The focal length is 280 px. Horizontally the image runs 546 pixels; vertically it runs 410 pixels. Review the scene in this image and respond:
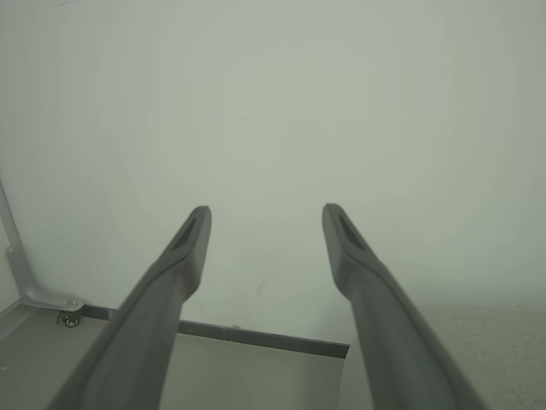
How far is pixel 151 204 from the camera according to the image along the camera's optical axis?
0.728 m

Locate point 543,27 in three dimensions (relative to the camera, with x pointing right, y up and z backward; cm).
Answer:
(43.5, 28.5, -48.1)

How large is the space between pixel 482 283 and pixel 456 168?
284 millimetres

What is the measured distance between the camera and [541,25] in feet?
1.574

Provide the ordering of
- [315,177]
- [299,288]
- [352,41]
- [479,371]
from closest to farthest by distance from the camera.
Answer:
[479,371] → [352,41] → [315,177] → [299,288]

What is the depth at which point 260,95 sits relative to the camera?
23.41 inches

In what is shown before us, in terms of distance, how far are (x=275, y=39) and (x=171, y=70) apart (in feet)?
0.744

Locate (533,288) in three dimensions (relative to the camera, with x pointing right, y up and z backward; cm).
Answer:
(58.1, -18.6, -63.8)

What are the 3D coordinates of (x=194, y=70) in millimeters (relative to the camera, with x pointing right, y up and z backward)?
(-163, 279, -599)

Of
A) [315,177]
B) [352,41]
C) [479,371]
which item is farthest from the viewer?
[315,177]

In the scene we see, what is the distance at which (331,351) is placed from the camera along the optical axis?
2.603ft

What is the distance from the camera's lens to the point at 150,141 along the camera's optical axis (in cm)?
67.1

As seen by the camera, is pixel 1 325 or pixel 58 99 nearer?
pixel 58 99

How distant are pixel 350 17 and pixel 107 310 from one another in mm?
1030

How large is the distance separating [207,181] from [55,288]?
0.719 metres

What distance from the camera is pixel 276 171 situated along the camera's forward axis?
0.644 metres

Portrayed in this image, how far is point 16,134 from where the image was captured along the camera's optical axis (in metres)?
0.727

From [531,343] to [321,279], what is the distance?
1.338 ft

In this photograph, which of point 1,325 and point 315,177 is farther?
point 1,325

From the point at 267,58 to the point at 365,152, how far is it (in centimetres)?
26.8

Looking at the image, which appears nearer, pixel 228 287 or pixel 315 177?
pixel 315 177

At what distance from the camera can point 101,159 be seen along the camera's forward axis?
0.709 metres

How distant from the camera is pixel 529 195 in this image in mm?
576
